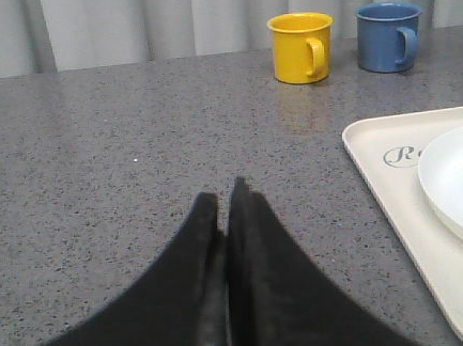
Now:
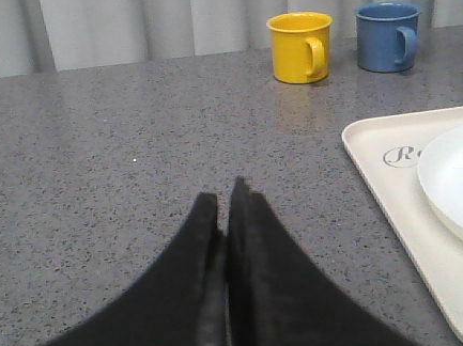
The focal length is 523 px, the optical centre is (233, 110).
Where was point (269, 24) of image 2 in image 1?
[270, 24]
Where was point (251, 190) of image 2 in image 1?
[252, 190]
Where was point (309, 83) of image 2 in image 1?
[310, 83]
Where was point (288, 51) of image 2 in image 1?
[288, 52]
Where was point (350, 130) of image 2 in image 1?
[350, 130]
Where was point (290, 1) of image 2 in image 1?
[291, 2]
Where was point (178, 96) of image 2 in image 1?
[178, 96]
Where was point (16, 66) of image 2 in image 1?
[17, 67]
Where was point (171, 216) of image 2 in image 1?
[172, 215]
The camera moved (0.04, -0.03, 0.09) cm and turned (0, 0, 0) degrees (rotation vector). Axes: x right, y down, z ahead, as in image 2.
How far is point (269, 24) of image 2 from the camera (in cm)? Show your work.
Match in image 1: (270, 24)
Lens distortion: small
Without the rotation = (270, 24) rotated by (0, 0, 0) degrees = (270, 24)
Disparity in x = 270 - 269 = 1 px, too small to triangulate
Depth ~ 61.9 cm
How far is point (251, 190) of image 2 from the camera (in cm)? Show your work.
Match in image 1: (252, 190)
Lens distortion: small
Without the rotation = (252, 190) rotated by (0, 0, 0) degrees = (252, 190)
Disparity in x = 252 - 251 = 1 px, too small to triangulate
Depth ~ 41.5 cm
